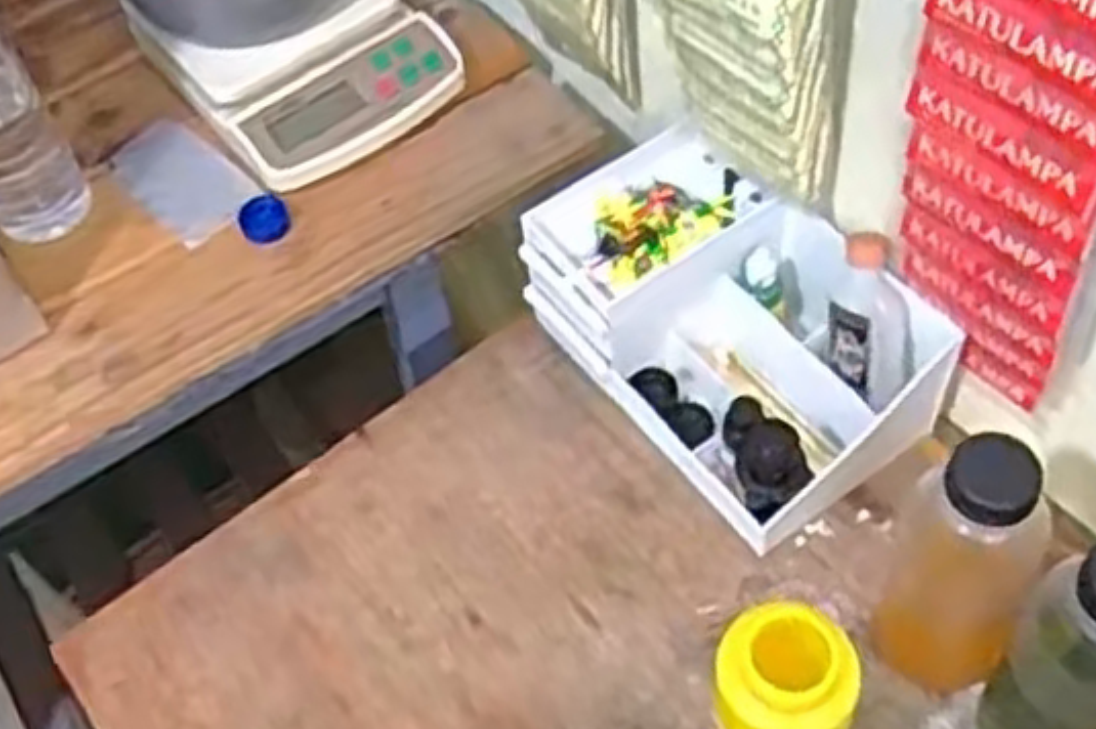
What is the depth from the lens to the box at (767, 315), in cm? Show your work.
Opposite edges: (589, 172), (876, 476)
True size across the line of sight: about 25.5 cm
Size in pixels = sqrt((876 - 589)^2 + (476 - 172)^2) = 418 px
Focal length: about 1320 px
Distance from the camera = focal length * true size / size in pixels = 1320 * 25.5 / 418 = 80.5 cm
